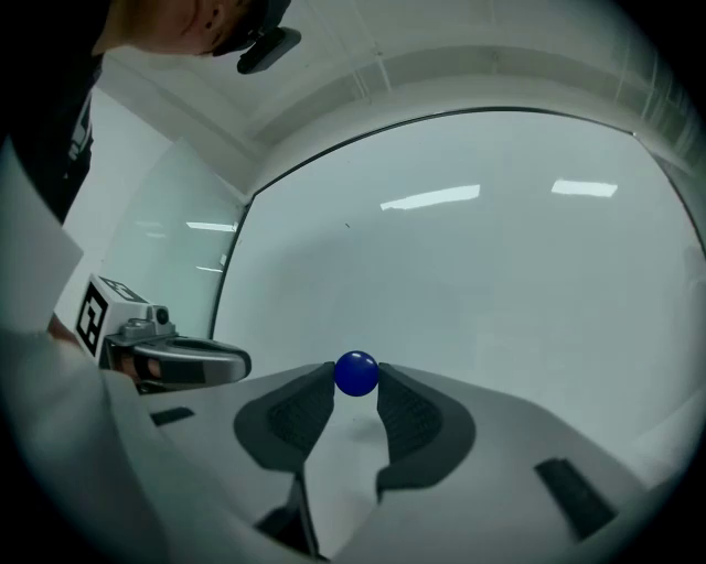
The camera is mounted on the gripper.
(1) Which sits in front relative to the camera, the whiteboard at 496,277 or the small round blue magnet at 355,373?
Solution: small round blue magnet
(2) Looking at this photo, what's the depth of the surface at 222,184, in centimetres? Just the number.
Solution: 113.3
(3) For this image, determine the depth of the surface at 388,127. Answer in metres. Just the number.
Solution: 0.285
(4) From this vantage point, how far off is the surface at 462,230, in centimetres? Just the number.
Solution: 16.2
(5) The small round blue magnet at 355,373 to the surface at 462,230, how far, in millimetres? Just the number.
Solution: 178
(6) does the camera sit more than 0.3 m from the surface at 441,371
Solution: No.
